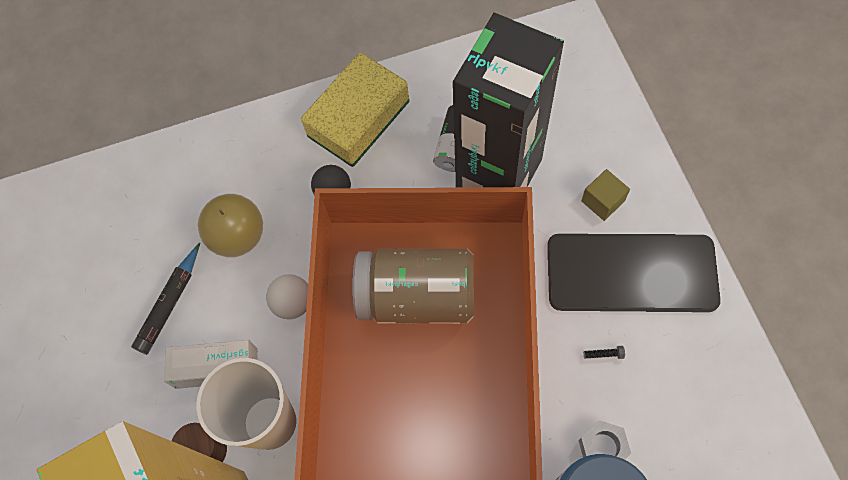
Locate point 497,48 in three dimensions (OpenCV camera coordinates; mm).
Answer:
(58, -152, 649)

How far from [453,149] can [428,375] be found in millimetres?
224

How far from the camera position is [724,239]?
4.756 ft

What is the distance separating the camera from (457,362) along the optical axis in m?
0.766

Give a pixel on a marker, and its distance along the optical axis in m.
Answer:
(165, 304), 0.787 m

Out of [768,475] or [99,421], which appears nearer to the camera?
[768,475]

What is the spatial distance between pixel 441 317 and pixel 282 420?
166 mm

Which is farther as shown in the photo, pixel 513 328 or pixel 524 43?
pixel 513 328

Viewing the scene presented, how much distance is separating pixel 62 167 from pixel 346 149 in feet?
1.016

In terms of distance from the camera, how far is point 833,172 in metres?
1.487

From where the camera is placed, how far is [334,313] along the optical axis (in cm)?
78.9

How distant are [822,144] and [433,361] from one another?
107.6cm

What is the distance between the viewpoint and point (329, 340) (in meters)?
0.780

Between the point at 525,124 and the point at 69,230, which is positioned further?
the point at 69,230

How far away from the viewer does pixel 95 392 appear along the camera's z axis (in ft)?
2.543

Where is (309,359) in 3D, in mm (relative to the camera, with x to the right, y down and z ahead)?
(-99, 103, 706)

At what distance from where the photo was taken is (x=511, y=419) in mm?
744

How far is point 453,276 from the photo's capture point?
724 mm

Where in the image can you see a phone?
[633, 272]
